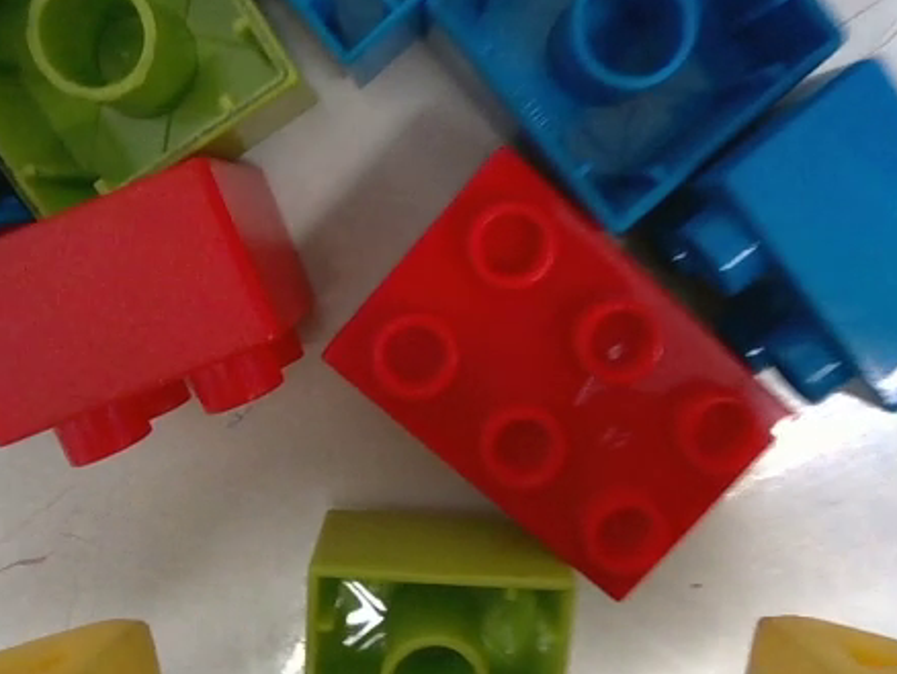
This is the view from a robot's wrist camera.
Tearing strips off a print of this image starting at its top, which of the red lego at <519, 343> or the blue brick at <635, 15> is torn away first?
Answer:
The blue brick
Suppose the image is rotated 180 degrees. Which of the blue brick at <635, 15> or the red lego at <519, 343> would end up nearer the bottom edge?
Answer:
The blue brick
